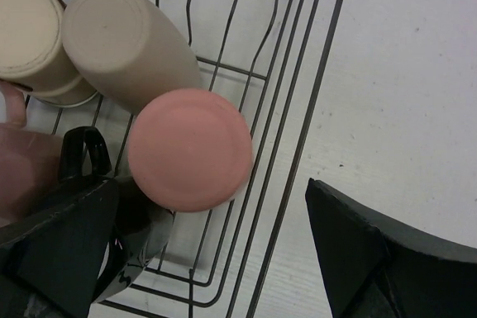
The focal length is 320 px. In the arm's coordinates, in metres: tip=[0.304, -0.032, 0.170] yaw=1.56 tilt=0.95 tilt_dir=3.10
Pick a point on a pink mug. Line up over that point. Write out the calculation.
Pink mug: at (7, 163)
Where the gripper would land: (208, 205)
Offset right in the picture ≈ -0.113 m
Offset up in the picture ≈ 0.021 m
Picture right, in the arm's axes = (cos(yaw), sin(yaw)) = (cos(1.56), sin(1.56)) = (0.011, 1.000)
Picture up, in the arm's axes = (-sin(yaw), cos(yaw)) = (-1.000, 0.011)
Move = offset right * picture right + offset up * picture up = -0.113 * (0.011, 1.000) + 0.021 * (-1.000, 0.011) = (-0.022, -0.113) m
Goal = tip + move = (0.304, -0.032) + (-0.022, -0.113) = (0.282, -0.145) m
Distance to move = sqrt((-0.022)^2 + (-0.113)^2) = 0.115 m
Lined up to begin with (within 0.02 m)? 0.115 >= 0.02, so no
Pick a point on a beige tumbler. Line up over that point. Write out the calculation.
Beige tumbler: at (125, 46)
Where the gripper would land: (208, 205)
Offset right in the picture ≈ -0.047 m
Offset up in the picture ≈ 0.085 m
Picture right, in the arm's axes = (cos(yaw), sin(yaw)) = (cos(1.56), sin(1.56)) = (0.011, 1.000)
Picture up, in the arm's axes = (-sin(yaw), cos(yaw)) = (-1.000, 0.011)
Move = offset right * picture right + offset up * picture up = -0.047 * (0.011, 1.000) + 0.085 * (-1.000, 0.011) = (-0.086, -0.046) m
Goal = tip + move = (0.304, -0.032) + (-0.086, -0.046) = (0.218, -0.078) m
Distance to move = sqrt((-0.086)^2 + (-0.046)^2) = 0.098 m
Lined up to begin with (within 0.02 m)? 0.098 >= 0.02, so no
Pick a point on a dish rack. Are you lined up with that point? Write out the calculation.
Dish rack: at (250, 23)
Where the gripper would land: (208, 205)
Offset right in the picture ≈ 0.039 m
Offset up in the picture ≈ 0.165 m
Picture right, in the arm's axes = (cos(yaw), sin(yaw)) = (cos(1.56), sin(1.56)) = (0.011, 1.000)
Picture up, in the arm's axes = (-sin(yaw), cos(yaw)) = (-1.000, 0.011)
Move = offset right * picture right + offset up * picture up = 0.039 * (0.011, 1.000) + 0.165 * (-1.000, 0.011) = (-0.165, 0.041) m
Goal = tip + move = (0.304, -0.032) + (-0.165, 0.041) = (0.139, 0.009) m
Distance to move = sqrt((-0.165)^2 + 0.041^2) = 0.170 m
Lined up (within 0.02 m)? 0.170 >= 0.02, so no
